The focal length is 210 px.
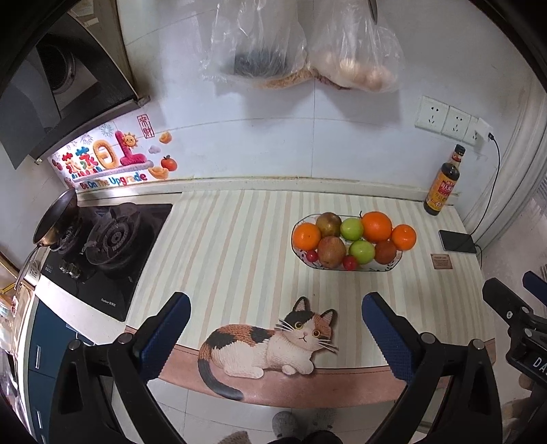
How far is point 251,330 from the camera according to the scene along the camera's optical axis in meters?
0.38

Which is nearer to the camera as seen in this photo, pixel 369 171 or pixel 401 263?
pixel 401 263

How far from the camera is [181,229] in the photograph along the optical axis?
1.813 feet

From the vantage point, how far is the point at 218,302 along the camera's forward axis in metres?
0.42

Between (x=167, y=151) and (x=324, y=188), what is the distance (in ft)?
1.59

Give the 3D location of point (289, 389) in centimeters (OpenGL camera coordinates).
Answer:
(2.5, -28.9, -30.6)

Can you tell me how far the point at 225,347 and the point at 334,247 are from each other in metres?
0.30

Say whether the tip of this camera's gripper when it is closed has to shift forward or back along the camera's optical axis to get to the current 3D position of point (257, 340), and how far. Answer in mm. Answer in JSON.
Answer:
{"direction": "forward", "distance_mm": 240}

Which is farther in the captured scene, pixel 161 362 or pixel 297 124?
pixel 297 124

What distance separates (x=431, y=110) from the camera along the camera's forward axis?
0.34 m

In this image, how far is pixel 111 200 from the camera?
68.4cm

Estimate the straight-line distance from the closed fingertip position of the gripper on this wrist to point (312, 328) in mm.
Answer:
301

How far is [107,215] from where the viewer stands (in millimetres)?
547

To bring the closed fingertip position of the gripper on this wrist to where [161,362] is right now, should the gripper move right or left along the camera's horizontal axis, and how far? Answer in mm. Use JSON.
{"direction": "left", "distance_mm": 51}

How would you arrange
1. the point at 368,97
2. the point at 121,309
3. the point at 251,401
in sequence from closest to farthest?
the point at 251,401, the point at 368,97, the point at 121,309

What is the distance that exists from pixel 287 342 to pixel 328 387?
0.12 m

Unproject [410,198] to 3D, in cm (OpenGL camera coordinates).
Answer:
(43.2, 10.8, -56.6)

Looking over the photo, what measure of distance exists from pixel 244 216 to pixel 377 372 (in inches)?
19.58

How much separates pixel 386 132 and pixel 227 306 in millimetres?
555

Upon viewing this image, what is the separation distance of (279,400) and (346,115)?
2.012ft

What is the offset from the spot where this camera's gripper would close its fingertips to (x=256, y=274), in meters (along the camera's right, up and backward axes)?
(-0.041, -0.060, -0.329)

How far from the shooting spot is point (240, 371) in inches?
13.06

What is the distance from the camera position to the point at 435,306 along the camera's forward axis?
364 mm

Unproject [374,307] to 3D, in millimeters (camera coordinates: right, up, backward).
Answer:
(51, -39, -94)

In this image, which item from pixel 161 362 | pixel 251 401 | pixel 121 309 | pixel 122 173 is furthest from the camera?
pixel 122 173

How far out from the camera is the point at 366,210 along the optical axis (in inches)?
21.78
